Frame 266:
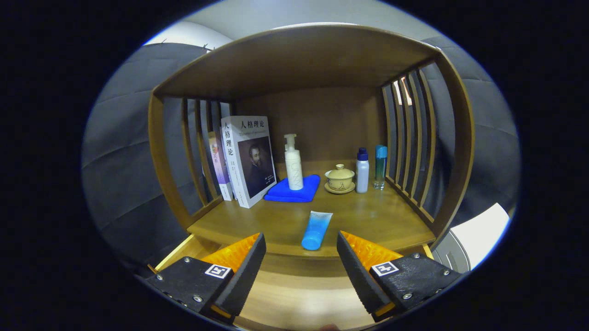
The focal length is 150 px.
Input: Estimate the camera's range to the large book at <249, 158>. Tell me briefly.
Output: 14.3 inches, roughly.
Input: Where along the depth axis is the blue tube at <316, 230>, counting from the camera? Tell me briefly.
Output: Roughly 8.8 inches.
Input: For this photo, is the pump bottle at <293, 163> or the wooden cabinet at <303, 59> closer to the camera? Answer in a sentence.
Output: The wooden cabinet is nearer the lens.
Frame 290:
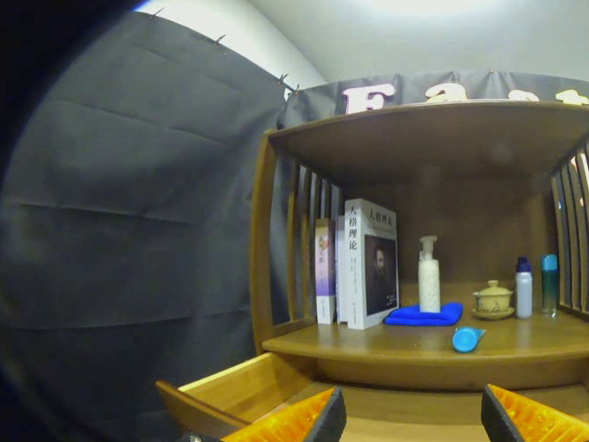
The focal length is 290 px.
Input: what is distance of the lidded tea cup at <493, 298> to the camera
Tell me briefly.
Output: Close to 15.6 inches.
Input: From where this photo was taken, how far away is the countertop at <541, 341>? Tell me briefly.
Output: 9.1 inches or so.
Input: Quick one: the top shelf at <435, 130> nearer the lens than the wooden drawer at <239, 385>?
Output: no
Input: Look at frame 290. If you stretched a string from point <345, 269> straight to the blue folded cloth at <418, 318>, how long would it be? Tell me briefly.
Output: Roughly 6.7 inches.
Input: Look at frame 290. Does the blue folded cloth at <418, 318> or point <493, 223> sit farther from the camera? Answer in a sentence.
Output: My answer is point <493, 223>.
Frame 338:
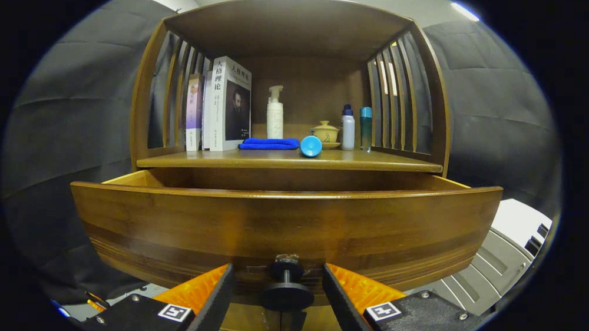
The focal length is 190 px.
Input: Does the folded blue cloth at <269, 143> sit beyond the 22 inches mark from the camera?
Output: no
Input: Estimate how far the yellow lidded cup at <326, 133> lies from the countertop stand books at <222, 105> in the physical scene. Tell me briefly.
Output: roughly 9.9 inches
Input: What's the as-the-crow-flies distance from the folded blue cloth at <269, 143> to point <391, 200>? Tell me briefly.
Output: Estimated: 13.7 inches.
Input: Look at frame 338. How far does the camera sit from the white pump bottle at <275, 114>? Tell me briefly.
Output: Approximately 18.8 inches.
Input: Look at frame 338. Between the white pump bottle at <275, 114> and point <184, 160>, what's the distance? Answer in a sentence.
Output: The distance is about 11.2 inches.
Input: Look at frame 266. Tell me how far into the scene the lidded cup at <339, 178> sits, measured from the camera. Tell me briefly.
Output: Maybe 14.3 inches.
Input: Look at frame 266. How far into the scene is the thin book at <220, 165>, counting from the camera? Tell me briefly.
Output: Close to 14.8 inches.
